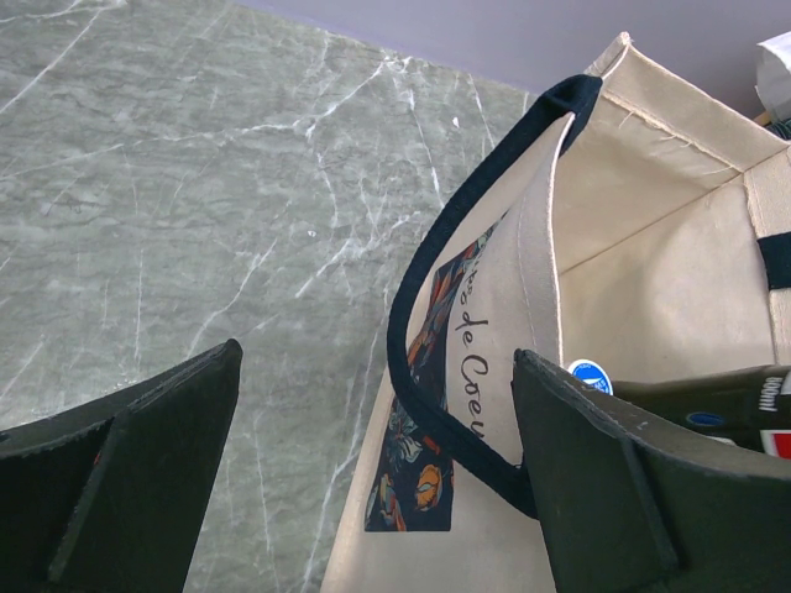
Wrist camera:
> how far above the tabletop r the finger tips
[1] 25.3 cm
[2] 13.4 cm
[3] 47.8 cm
1
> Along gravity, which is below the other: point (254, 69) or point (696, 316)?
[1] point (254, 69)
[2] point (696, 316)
1
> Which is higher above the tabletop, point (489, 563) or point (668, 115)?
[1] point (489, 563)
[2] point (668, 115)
2
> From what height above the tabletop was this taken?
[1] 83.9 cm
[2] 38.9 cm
2
